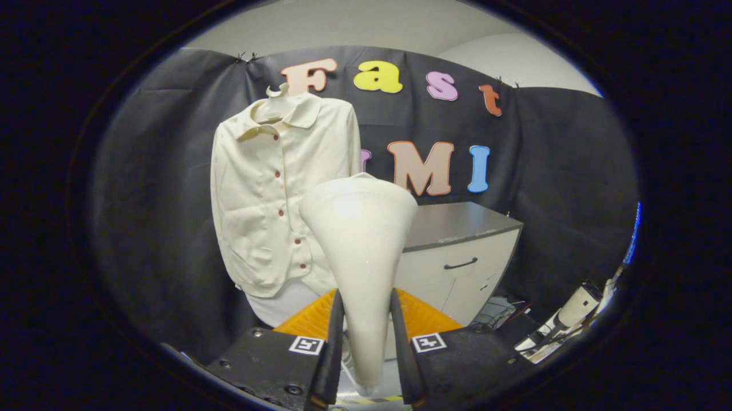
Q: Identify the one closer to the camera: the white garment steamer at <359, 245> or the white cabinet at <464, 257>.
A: white garment steamer
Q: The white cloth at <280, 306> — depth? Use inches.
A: 17
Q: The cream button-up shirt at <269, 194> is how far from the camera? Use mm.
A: 385
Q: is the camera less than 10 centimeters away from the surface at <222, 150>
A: no
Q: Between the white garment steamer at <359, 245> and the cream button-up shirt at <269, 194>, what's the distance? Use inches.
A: 14
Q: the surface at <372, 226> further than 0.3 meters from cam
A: no
